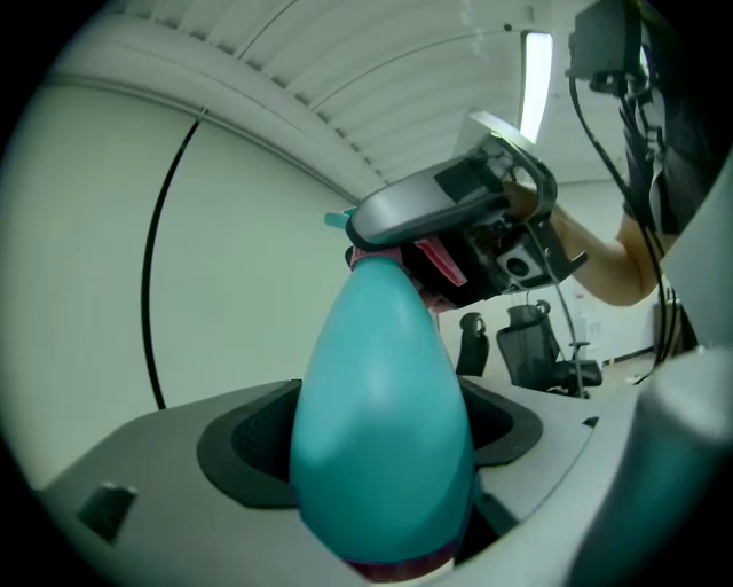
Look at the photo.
For the spray bottle seen at [384, 413] versus the surface at [326, 305], closer to the camera is the spray bottle seen at [384, 413].
The surface at [236, 249] sits 804 millimetres from the camera.
Out of the surface at [297, 249] and the surface at [436, 182], closest to the camera is the surface at [436, 182].
